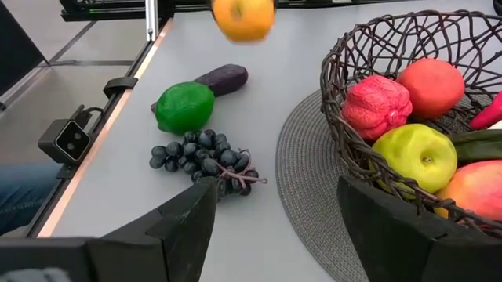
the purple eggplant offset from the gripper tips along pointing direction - 309 millimeters
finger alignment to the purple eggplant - 55 millimeters left, then 11 millimeters up
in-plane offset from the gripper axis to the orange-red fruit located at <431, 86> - 206 millimeters right, then 12 millimeters up
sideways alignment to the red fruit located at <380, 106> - 128 millimeters right
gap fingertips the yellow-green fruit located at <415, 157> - 183 millimeters
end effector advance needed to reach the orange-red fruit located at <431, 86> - 213 millimeters
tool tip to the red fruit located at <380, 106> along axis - 175 millimeters
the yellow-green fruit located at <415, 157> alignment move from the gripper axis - 138 millimeters right, then 38 millimeters down
